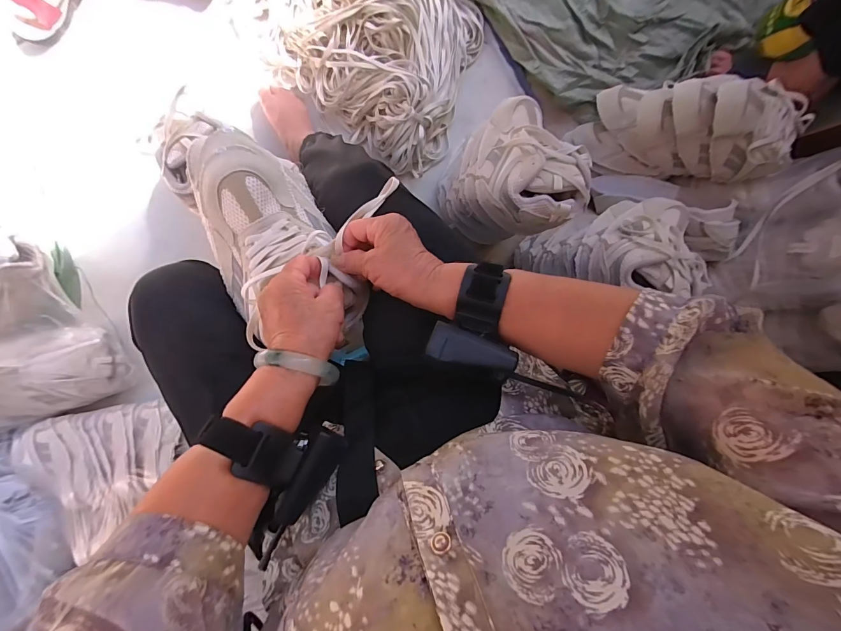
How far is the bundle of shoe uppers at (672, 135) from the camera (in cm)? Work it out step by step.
Edge pixels: (573, 129), (806, 129)
True span: about 39.6 cm
Span in pixels = 806 - 573 = 233 px
Focal length: about 360 px
Depth = focal length * true span / span in pixels = 360 * 39.6 / 233 = 61.2 cm
